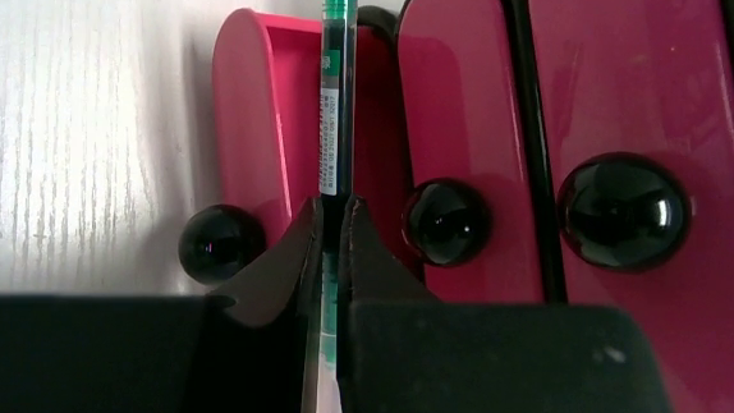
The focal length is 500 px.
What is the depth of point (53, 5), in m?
0.19
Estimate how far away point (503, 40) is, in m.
0.16
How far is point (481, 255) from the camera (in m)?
0.17
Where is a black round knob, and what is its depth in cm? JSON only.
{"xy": [623, 207], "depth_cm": 11.7}
